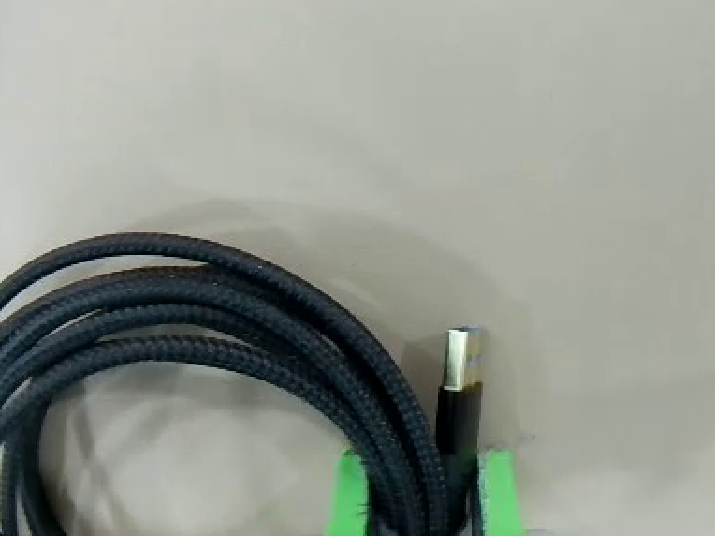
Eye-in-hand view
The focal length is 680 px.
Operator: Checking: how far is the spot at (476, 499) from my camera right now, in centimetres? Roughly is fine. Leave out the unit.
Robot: 13
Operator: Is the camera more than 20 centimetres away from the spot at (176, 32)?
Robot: no
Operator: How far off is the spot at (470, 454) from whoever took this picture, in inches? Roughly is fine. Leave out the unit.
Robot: 5
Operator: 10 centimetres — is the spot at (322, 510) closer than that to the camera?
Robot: no
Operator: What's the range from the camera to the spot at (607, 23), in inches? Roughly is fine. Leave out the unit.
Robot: 5
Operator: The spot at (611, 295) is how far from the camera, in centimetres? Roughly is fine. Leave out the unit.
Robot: 14
